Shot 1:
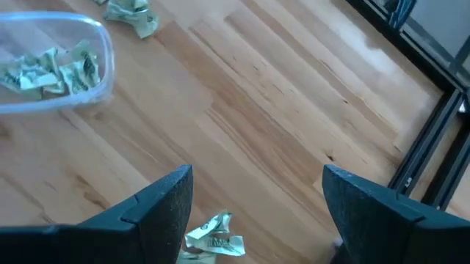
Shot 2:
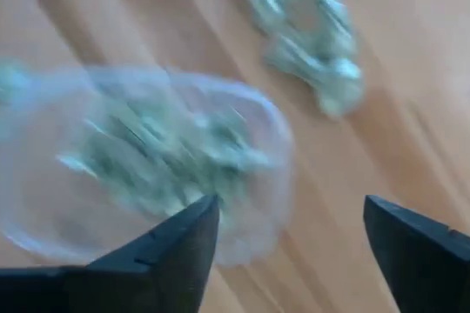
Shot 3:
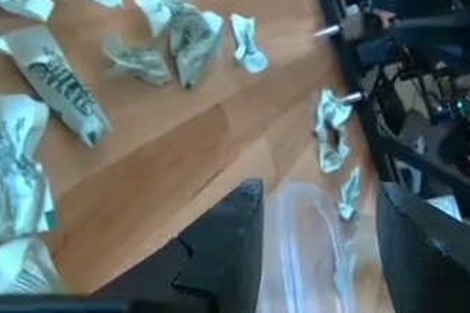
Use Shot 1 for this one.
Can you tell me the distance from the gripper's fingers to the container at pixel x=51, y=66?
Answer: 295 millimetres.
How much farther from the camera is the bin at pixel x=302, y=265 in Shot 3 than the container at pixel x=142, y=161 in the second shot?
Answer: 206 millimetres.
